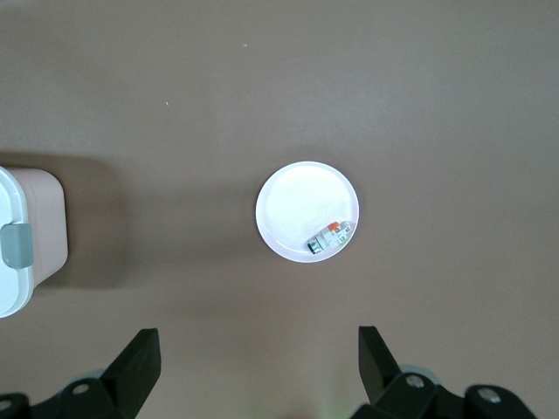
farther object (the white box | the pale pink plate)	the pale pink plate
width across the pale pink plate	18.8cm
